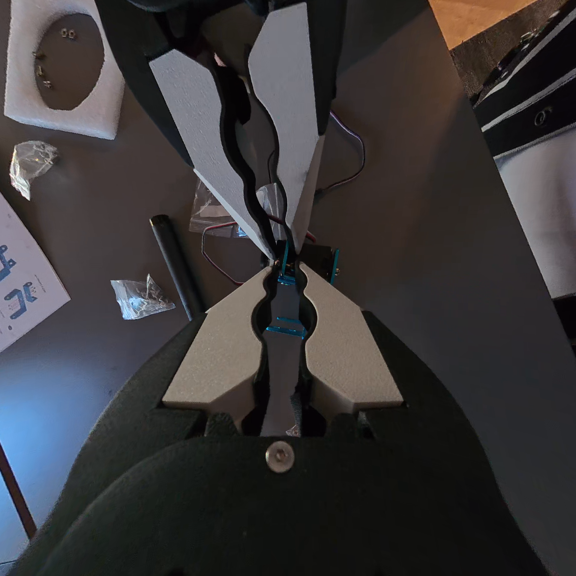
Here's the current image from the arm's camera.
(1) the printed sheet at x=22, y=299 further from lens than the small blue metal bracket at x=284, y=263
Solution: yes
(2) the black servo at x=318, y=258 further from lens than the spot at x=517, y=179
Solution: no
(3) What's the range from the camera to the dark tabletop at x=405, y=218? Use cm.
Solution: The depth is 18.4 cm.
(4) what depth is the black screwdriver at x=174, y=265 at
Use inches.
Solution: It's about 8.3 in away.
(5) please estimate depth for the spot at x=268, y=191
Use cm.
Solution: About 18.7 cm.
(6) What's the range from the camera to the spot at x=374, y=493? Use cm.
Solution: The depth is 4.5 cm.
